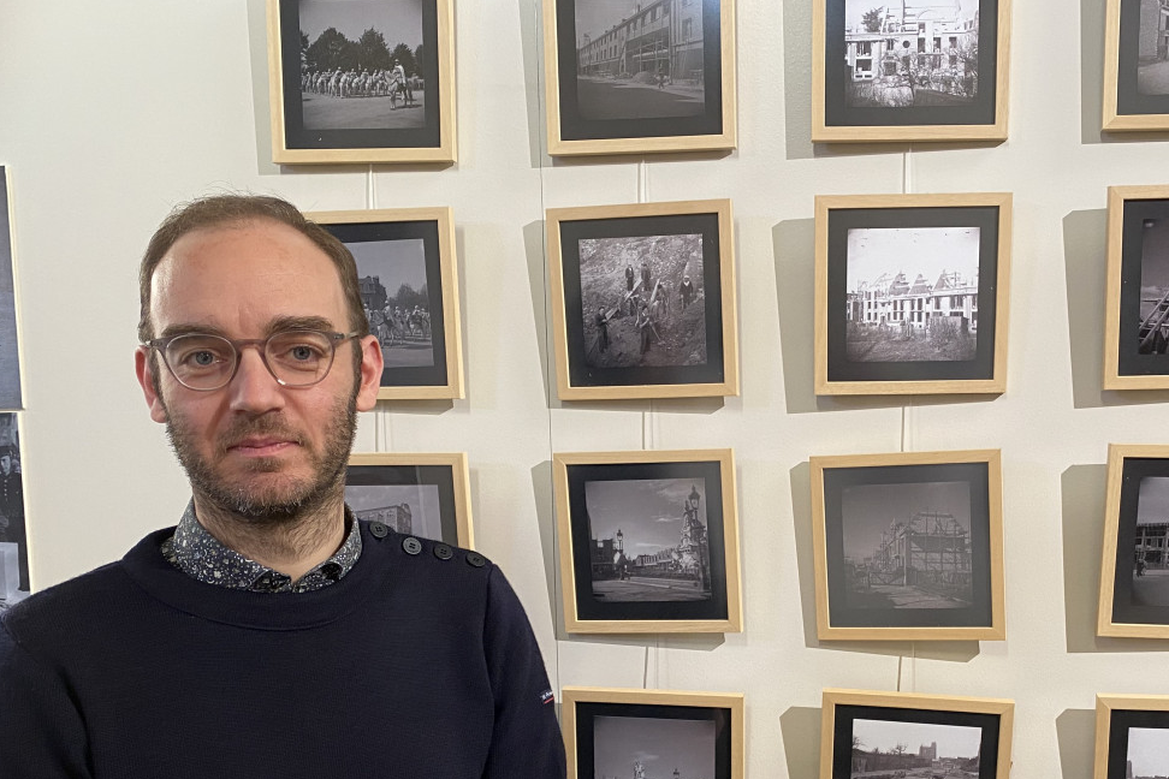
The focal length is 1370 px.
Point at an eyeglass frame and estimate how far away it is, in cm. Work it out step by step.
Location: (259, 348)
Edge pixels: (156, 358), (366, 333)
Apparent size = √((366 − 156)² + (358 − 333)²) = 211 px
Physical size ≈ 14.8 cm
Depth = focal length × physical size ÷ apparent size = 1370 × 14.8 ÷ 211 = 96.1 cm
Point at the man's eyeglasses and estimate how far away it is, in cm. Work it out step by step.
Location: (227, 355)
Edge pixels: (147, 346), (360, 337)
Apparent size = √((360 − 147)² + (346 − 337)²) = 213 px
Physical size ≈ 14.9 cm
Depth = focal length × physical size ÷ apparent size = 1370 × 14.9 ÷ 213 = 95.8 cm
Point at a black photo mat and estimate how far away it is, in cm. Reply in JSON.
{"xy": [1134, 287], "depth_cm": 122.5}
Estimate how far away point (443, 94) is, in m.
1.280
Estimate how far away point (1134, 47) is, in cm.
121.1
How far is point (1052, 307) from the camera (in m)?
1.253
